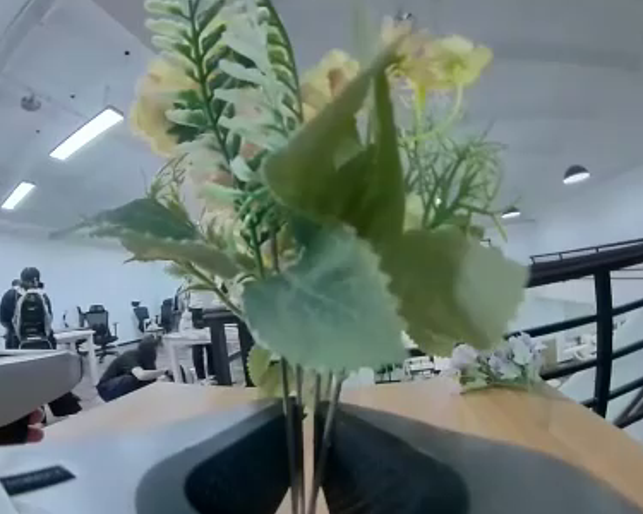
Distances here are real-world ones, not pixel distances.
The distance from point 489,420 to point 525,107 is 526.1 cm.
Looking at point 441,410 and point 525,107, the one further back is point 525,107.
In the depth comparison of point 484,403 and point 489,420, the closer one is point 489,420.
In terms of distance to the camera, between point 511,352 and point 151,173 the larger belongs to point 151,173.
